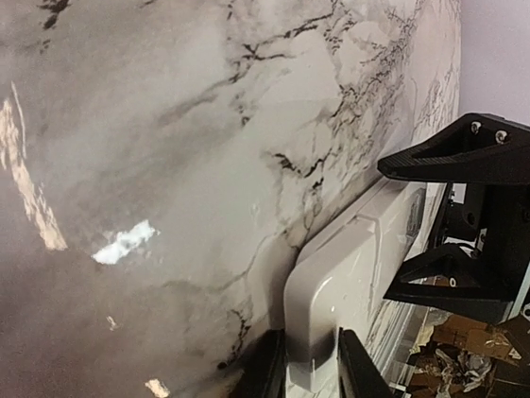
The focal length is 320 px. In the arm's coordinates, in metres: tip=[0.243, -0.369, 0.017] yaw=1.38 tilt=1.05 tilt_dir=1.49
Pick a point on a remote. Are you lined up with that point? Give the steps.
Remote: at (351, 261)
Going straight down, the gripper lands at: (311, 343)
Offset right in the picture: about 0.015 m
Offset up in the picture: about 0.025 m
Picture right, in the arm's axes = (cos(yaw), sin(yaw)) = (cos(1.38), sin(1.38)) = (0.190, 0.982)
Picture up, in the arm's axes = (-sin(yaw), cos(yaw)) = (-0.982, 0.190)
Move = offset right * picture right + offset up * picture up = 0.015 * (0.190, 0.982) + 0.025 * (-0.982, 0.190) = (-0.022, 0.019) m
Goal = tip + move = (0.243, -0.369) + (-0.022, 0.019) = (0.221, -0.350) m
Length of the move = sqrt((-0.022)^2 + 0.019^2) = 0.029 m
Lined up (within 0.02 m)? 0.029 >= 0.02, so no
